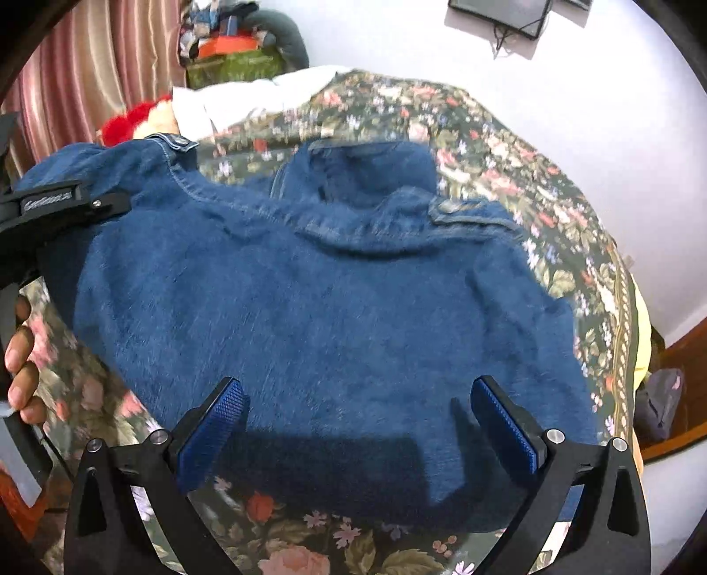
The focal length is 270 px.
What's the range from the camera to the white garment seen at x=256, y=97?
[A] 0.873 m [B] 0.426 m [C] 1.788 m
B
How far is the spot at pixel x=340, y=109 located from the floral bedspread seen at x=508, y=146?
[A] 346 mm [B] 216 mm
A
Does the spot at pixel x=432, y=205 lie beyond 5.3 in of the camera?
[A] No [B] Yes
B
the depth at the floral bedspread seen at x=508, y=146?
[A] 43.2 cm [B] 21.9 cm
A
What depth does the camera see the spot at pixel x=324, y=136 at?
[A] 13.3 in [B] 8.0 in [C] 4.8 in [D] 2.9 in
A
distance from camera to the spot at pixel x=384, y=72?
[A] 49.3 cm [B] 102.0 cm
B
